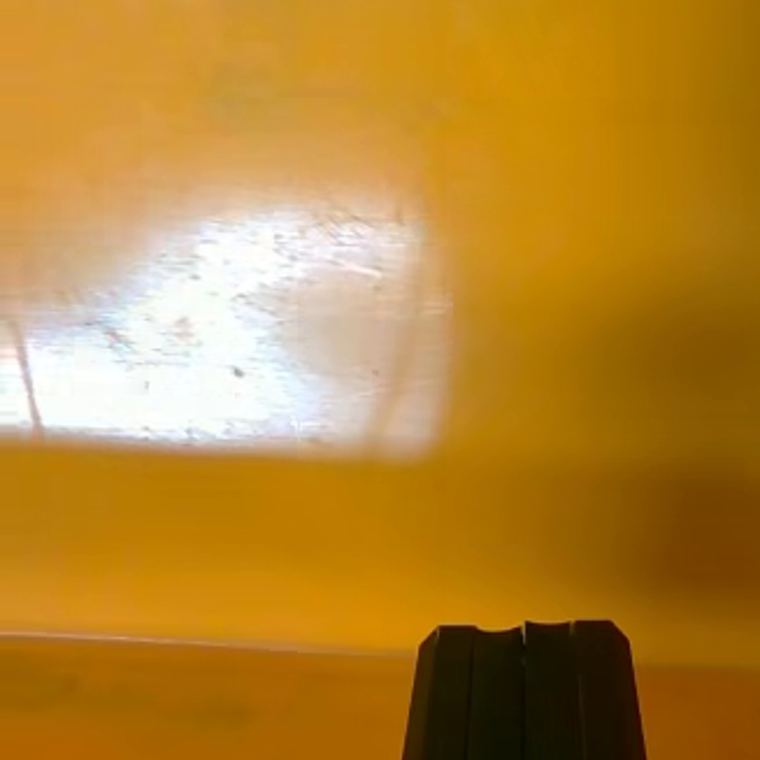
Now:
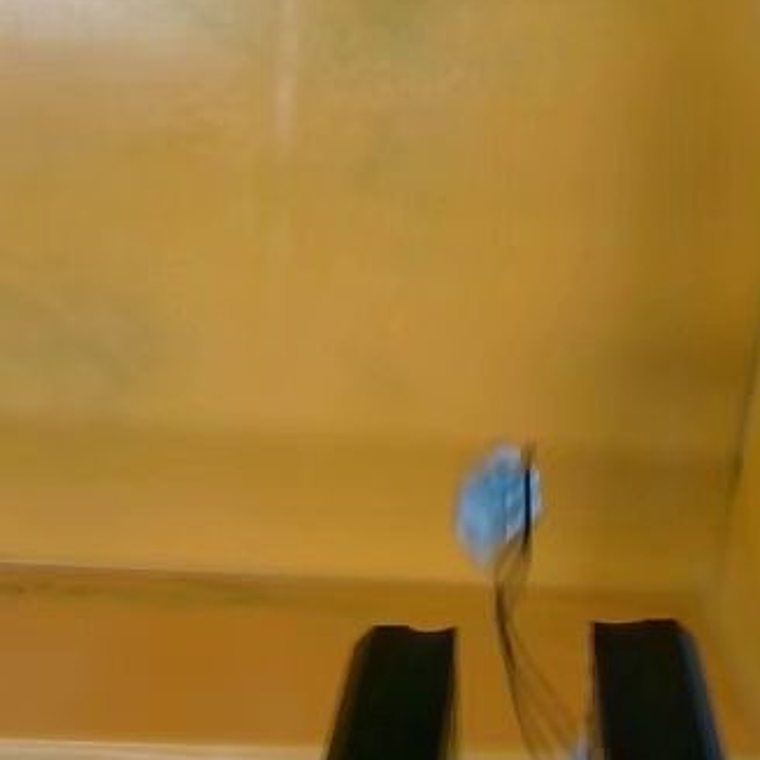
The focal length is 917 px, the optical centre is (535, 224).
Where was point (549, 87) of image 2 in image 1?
out of view
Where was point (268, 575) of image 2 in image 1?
[86, 637]
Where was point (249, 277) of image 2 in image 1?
out of view
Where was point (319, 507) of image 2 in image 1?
[151, 546]
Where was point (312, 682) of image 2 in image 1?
out of view
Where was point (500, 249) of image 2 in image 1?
[450, 82]
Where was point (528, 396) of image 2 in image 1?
[525, 375]
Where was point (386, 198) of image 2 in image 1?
out of view
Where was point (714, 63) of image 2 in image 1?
out of view
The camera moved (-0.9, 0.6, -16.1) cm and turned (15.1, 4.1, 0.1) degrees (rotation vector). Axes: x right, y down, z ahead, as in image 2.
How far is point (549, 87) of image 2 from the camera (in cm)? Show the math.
Same point in image 1: out of view, so can't triangulate
Depth by eye: about 27.0 cm
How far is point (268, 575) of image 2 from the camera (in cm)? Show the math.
Same point in image 1: (86, 637)
Lens distortion: small
With the camera's turn undone = (86, 637) rotated by (-15.1, -4.1, -0.1) degrees = (-91, 1006)
Disparity in y = 1006 - 575 = 431 px
Pixels from centre = 1006 - 224 = 782 px
Depth = (focal length * move down - pixels from centre * move ahead) / disparity = (917 * 0.6 - 782 * (-16.1)) / 431 = (550.2 - (-12590.2)) / 431 = 13140.4 / 431 = 30.5 cm
